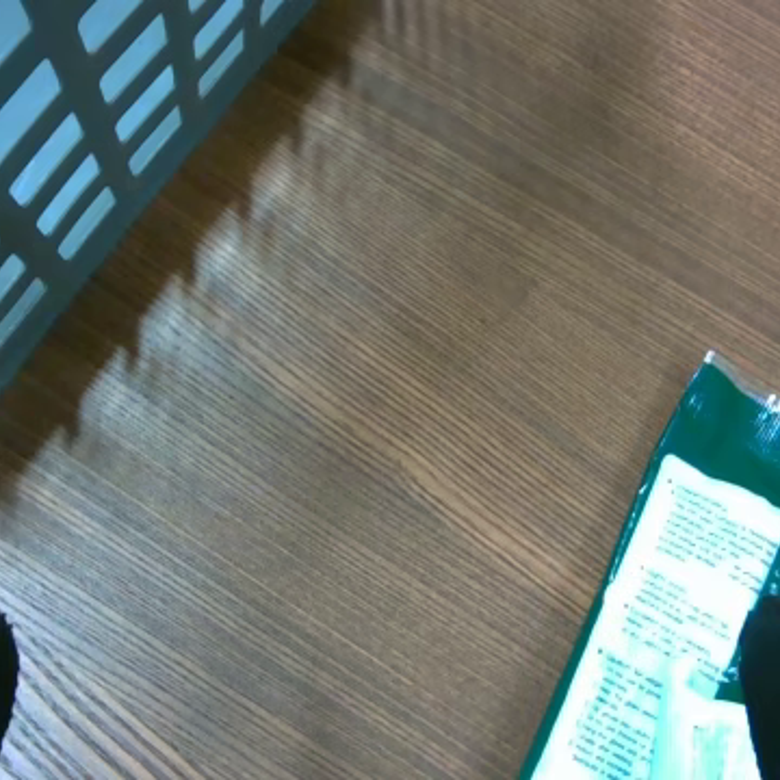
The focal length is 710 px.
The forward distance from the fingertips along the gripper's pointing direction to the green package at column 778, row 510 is 14.7 centimetres.
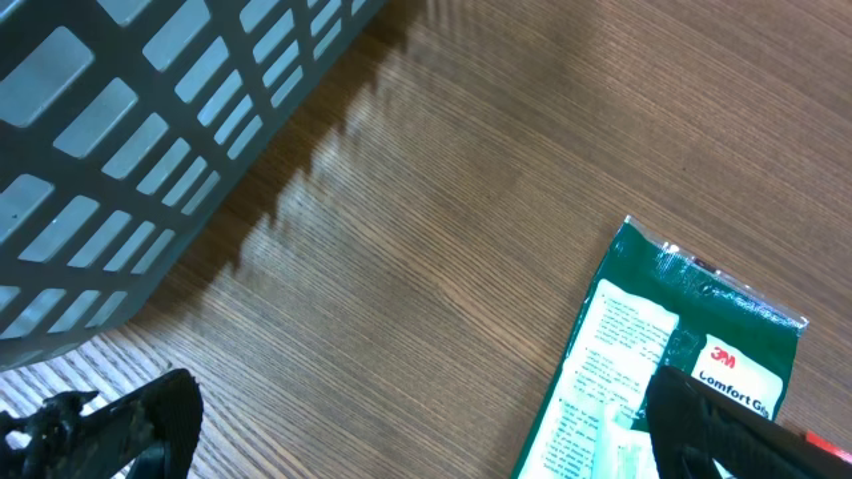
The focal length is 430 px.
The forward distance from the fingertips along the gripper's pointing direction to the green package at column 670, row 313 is 14.7 centimetres.
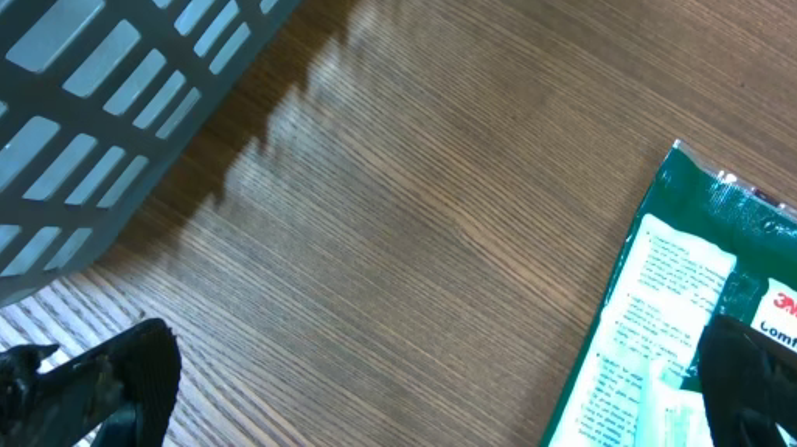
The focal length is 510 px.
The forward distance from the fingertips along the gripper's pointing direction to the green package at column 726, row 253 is 14.7 centimetres.
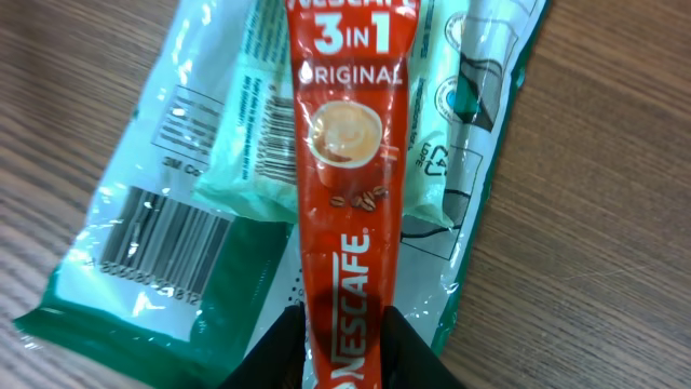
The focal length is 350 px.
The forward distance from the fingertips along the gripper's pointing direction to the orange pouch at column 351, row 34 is 1.7 centimetres.
